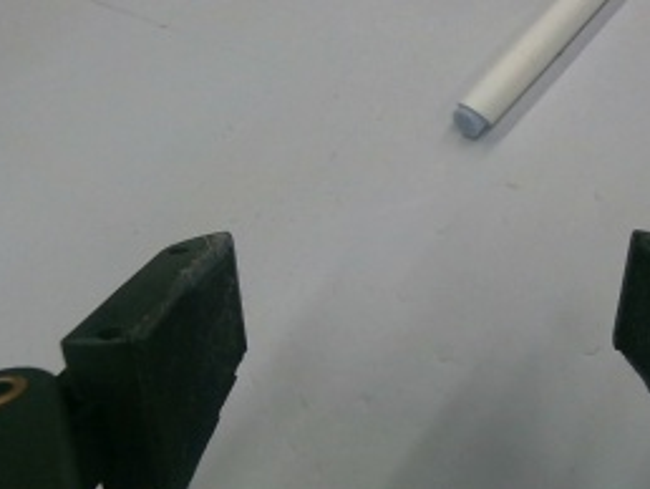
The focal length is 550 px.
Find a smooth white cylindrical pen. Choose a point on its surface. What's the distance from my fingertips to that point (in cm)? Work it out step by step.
Where the fingertips would meet: pixel (427, 279), depth ≈ 10.8 cm
Smooth white cylindrical pen: pixel (550, 34), depth ≈ 18.0 cm
Forward = object depth − fingertip depth = 18.0 − 10.8 = 7.2 cm
Right of the fingertips ≈ 4.4 cm
Down from the fingertips ≈ -8.5 cm
Total distance = √(forward² + right² + down²) = √(7.2² + 4.4² + (-8.5)²) = 12.0 cm
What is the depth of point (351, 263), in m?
0.167
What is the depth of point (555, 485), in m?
0.126
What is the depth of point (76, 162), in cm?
21.9
